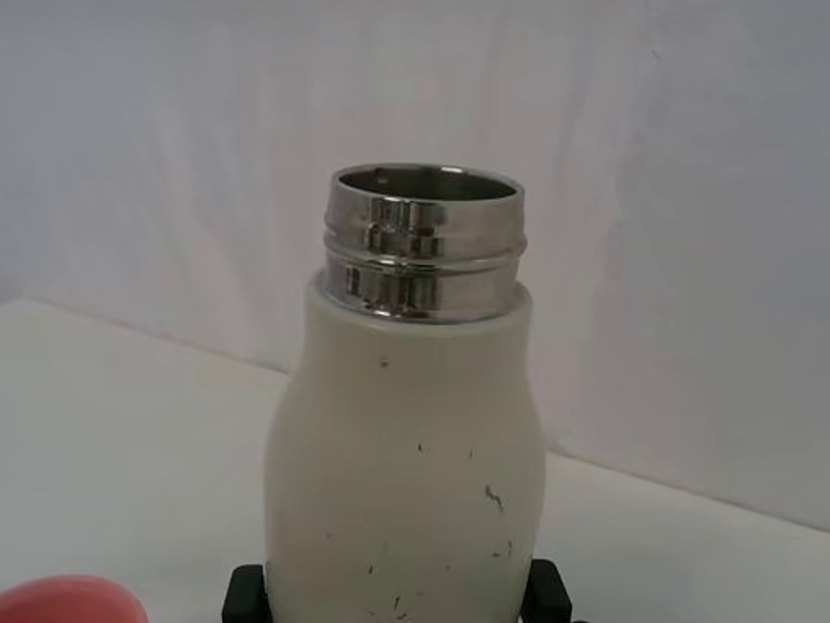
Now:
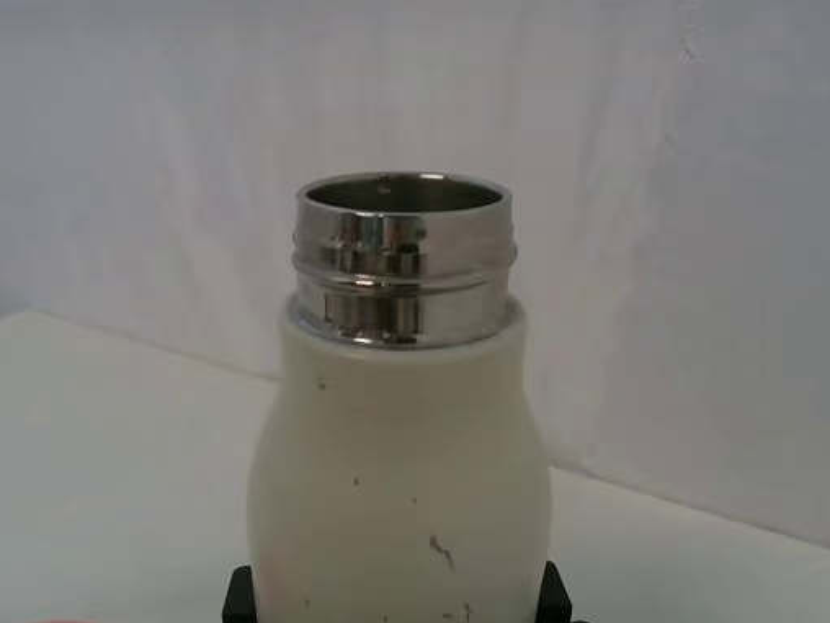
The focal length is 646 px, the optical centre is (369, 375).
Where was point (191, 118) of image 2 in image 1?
[187, 111]
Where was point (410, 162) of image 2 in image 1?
[397, 156]
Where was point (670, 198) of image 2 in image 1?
[640, 191]
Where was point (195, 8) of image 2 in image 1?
[190, 5]
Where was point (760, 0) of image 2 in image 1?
[721, 7]
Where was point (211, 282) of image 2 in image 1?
[205, 270]
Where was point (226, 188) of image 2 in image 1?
[220, 180]
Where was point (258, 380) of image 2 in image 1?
[251, 366]
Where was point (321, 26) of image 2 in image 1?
[312, 25]
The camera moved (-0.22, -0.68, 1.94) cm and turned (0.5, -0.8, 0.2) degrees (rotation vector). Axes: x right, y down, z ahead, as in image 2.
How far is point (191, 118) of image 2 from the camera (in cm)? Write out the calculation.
Match in image 1: (187, 111)
Lens distortion: small
Corrected for the turn = (187, 111) rotated by (-0.5, 0.8, -0.2) degrees = (196, 119)
Parallax in x = 196 - 191 = 5 px, too small to triangulate
Depth ≈ 46.3 cm
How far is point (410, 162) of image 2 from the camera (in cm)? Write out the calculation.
Match in image 1: (397, 156)
Lens distortion: small
Corrected for the turn = (397, 156) rotated by (-0.5, 0.8, -0.2) degrees = (405, 162)
Parallax in x = 405 - 410 = -5 px, too small to triangulate
Depth ≈ 39.1 cm
